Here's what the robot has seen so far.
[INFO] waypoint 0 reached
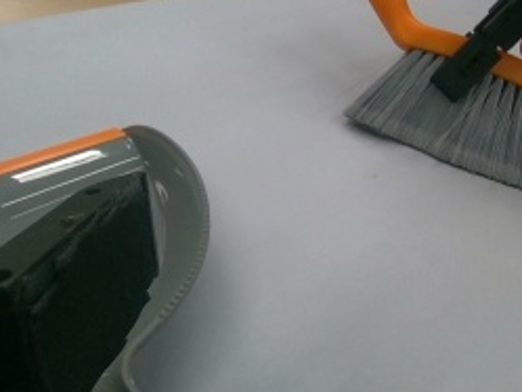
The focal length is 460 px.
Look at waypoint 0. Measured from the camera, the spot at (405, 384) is 170 mm away.
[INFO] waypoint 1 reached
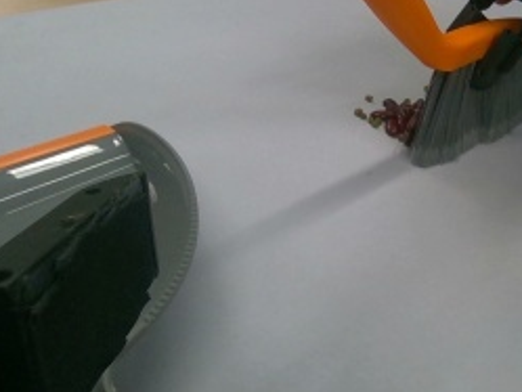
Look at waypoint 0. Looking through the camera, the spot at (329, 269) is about 210 mm away.
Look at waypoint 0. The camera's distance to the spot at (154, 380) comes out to 170 mm.
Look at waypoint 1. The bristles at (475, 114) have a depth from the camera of 280 mm.
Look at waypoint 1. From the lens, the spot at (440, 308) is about 193 mm away.
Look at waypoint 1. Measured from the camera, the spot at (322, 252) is 214 mm away.
